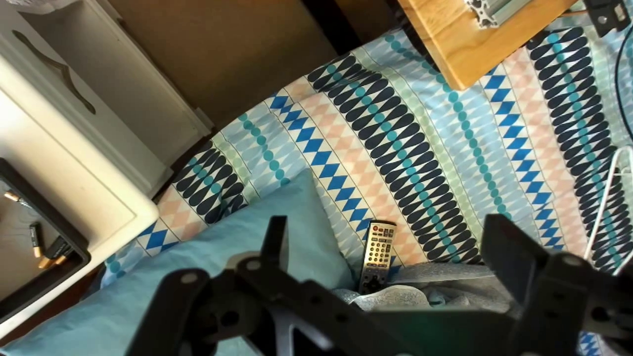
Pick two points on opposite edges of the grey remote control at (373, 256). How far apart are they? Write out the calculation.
Physical span ≈ 5.0 cm
Edge pixels: (364, 255), (390, 260)
Span in the image = sqrt((390 - 364)^2 + (260 - 255)^2) = 26 px
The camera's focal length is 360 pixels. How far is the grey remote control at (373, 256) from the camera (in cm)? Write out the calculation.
Depth = focal length * physical span / span in the image = 360 * 5.0 / 26 = 69.2 cm
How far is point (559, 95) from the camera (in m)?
0.624
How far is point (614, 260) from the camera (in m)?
0.767
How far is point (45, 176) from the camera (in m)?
0.457
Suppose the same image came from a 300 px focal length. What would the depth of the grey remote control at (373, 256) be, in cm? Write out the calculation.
Depth = focal length * physical span / span in the image = 300 * 5.0 / 26 = 57.7 cm
